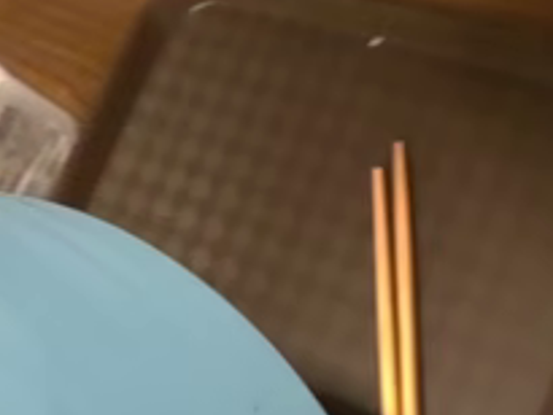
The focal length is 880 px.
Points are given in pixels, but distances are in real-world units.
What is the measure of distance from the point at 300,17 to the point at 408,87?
78 millimetres

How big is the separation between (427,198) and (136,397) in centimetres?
34.9

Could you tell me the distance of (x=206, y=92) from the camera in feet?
1.600

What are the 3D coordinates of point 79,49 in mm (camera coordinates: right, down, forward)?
(-116, -94, 543)

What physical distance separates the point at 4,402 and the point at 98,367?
1.2 cm

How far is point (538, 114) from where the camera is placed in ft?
1.308

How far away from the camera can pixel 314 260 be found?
0.428 metres

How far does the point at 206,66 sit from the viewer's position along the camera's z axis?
1.619 ft

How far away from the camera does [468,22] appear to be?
43.0cm

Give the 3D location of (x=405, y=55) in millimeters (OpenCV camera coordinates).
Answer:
(66, -76, 439)

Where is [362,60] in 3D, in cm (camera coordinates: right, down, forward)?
(4.5, -7.4, 45.0)

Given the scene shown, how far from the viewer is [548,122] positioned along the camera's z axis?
39.5cm

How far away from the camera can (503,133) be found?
40.4cm

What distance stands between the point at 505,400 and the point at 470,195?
0.314 feet

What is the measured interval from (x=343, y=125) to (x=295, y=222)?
0.055 meters

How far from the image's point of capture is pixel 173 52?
50.7 centimetres

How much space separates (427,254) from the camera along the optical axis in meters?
0.403
